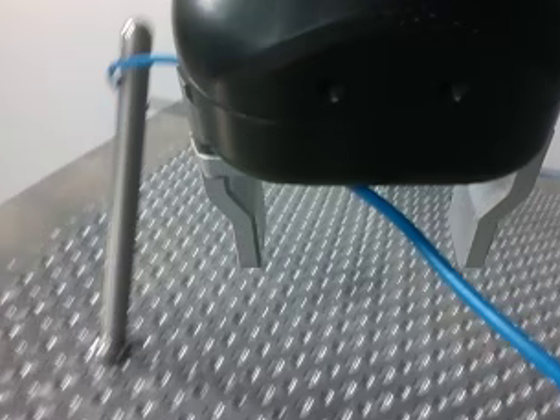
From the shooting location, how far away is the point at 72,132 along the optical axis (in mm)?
1339

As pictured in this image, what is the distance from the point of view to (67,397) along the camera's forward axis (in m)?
0.26

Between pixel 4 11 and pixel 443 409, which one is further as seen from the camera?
pixel 4 11

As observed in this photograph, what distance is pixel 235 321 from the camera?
32.4 cm

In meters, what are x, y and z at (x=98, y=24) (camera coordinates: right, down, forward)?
(-0.378, -0.387, 1.213)

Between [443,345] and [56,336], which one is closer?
[56,336]

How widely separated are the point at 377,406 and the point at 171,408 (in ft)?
0.34

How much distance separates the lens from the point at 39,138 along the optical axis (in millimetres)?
1366

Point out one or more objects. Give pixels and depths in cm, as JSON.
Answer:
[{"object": "wrapped post", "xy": [123, 191], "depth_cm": 24.6}]

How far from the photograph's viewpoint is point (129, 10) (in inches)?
46.55

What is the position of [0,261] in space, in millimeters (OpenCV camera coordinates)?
(-161, 30, 336)

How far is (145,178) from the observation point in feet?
1.51

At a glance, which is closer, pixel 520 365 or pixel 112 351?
pixel 112 351

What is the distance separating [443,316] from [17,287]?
10.22 inches

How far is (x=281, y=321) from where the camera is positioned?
0.33m

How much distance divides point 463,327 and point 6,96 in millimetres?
1277

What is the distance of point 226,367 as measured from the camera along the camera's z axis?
0.951 feet

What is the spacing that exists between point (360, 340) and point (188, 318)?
0.336 ft
